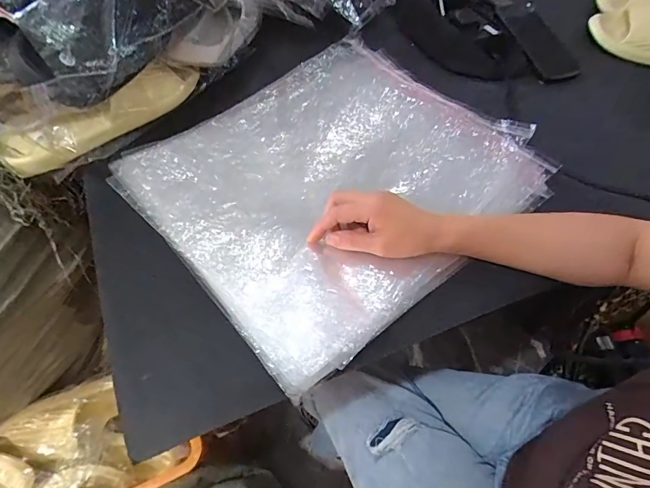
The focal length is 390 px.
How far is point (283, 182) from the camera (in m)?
0.42
